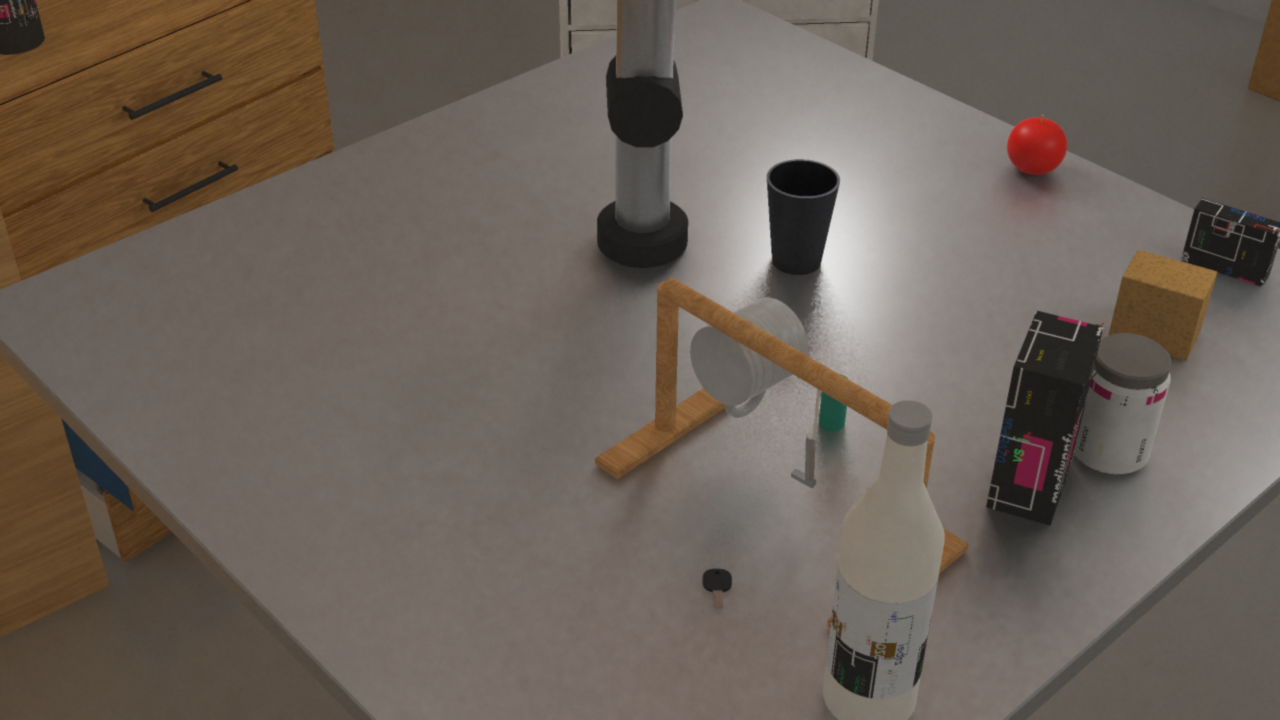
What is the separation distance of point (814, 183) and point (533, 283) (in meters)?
0.33

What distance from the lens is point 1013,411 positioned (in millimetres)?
1396

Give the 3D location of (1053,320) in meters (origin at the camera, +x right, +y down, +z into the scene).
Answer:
(0.370, -0.035, 1.421)

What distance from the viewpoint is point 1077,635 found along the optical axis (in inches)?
53.15

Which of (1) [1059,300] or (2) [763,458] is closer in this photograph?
(2) [763,458]

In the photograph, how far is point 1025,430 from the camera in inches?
55.21

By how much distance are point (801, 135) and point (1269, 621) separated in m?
1.27

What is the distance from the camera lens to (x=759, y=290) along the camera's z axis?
1.74 m

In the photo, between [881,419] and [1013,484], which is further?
[1013,484]

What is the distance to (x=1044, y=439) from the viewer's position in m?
1.40

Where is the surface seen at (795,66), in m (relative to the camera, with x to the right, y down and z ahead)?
(0.211, -0.397, 2.147)

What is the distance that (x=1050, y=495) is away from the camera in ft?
4.70

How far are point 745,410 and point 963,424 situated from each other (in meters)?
0.23

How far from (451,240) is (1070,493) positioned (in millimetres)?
747

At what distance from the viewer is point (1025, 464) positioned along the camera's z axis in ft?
4.67

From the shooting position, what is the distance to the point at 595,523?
4.766ft

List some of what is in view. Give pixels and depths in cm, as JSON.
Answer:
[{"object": "hex key", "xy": [809, 464], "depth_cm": 139.9}, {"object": "box", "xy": [1043, 416], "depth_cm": 138.6}]

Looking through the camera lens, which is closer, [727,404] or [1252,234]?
[727,404]
